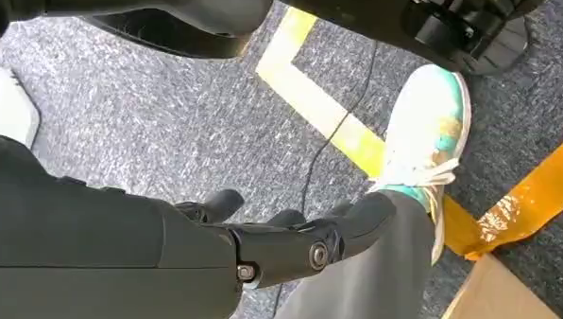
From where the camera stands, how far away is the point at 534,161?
1.802 feet

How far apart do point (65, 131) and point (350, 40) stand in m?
0.949

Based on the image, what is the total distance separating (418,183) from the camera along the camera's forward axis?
0.523 m

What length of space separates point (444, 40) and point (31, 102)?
4.675ft

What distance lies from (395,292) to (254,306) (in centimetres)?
49.7

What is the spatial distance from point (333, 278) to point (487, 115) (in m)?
0.329

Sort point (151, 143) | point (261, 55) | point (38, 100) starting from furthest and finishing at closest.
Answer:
point (38, 100), point (151, 143), point (261, 55)

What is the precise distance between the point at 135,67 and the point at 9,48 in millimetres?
689

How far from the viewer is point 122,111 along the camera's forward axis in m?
1.062

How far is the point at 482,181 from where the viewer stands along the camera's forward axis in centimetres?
59.1

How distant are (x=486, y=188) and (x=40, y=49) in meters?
1.308

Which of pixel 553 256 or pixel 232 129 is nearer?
pixel 553 256

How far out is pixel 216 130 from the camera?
2.900 ft

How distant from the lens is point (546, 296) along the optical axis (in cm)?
55.7

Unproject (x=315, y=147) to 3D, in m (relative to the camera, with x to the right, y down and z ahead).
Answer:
(0.061, -0.022, 0.750)

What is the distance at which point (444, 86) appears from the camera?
0.562m

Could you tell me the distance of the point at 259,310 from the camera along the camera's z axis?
86.6 centimetres

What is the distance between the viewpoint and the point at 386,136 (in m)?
0.638

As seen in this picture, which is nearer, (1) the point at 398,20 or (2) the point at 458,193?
(1) the point at 398,20

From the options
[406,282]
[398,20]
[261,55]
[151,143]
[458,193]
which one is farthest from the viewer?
[151,143]

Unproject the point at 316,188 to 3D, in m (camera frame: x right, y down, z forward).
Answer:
(0.066, 0.054, 0.758)

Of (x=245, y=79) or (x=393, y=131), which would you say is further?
(x=245, y=79)

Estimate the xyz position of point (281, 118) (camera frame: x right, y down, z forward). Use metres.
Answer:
(-0.001, -0.078, 0.785)
